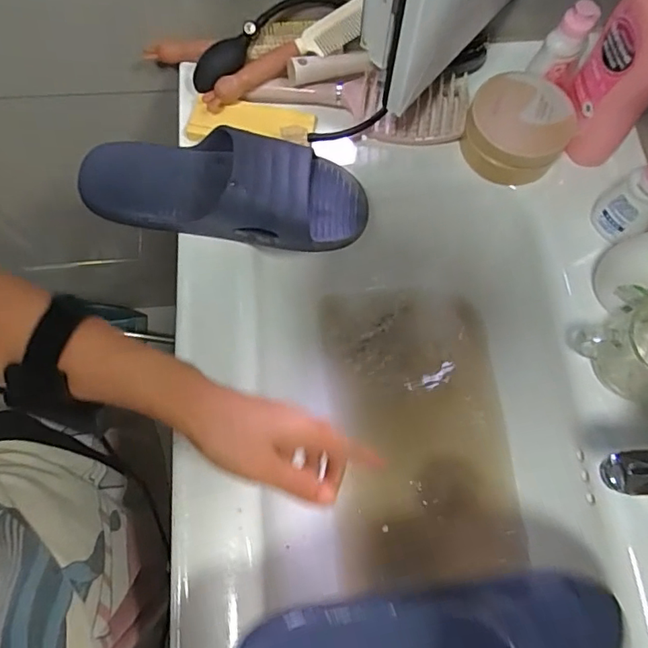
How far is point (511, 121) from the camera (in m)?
0.504
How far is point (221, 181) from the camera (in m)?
0.448
